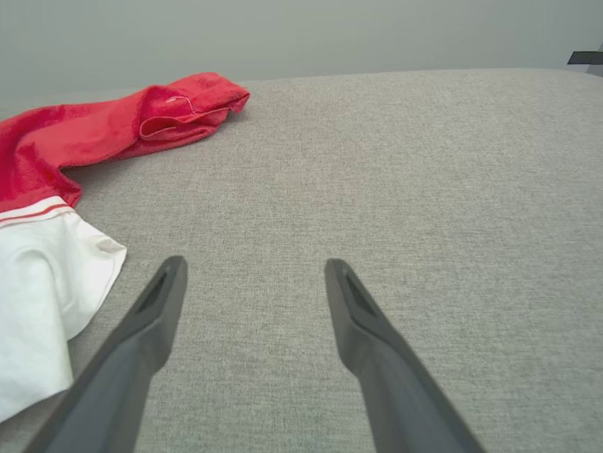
Relative to the camera, the surface at x=81, y=343 sits at a depth of 16.2cm.
Of the surface at x=102, y=371 and the garment near x=4, y=187, the one nearer the lens is the surface at x=102, y=371.
The camera sees the surface at x=338, y=93 at a depth of 35.0cm.
From the viewpoint of this photo, the surface at x=107, y=221 is 21.7cm away.
From the lens, the surface at x=0, y=21 is about 50.5cm away.
From where the picture was taken, the surface at x=531, y=334 is about 18.1cm away.
The estimated depth of the surface at x=102, y=27 from the camera is 52.2cm.
A string stretched from the surface at x=102, y=371 to the garment near x=4, y=187 would measure 23.2cm.
